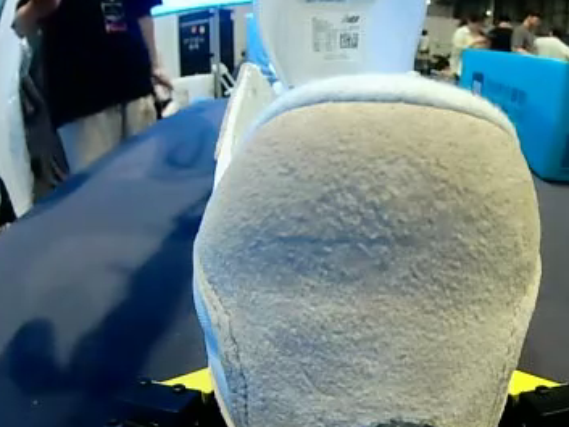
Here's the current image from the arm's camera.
Could you work out the distance between point (498, 55) and point (239, 218) in cm? Round it. Say it as you would aloud.

Fifty-two centimetres.

Give me the depth of point (310, 316). I need it in cm. Round it. Say it as you would aloud.

Six centimetres.

Which is farther out, point (239, 218) or point (381, 0)?

Point (381, 0).

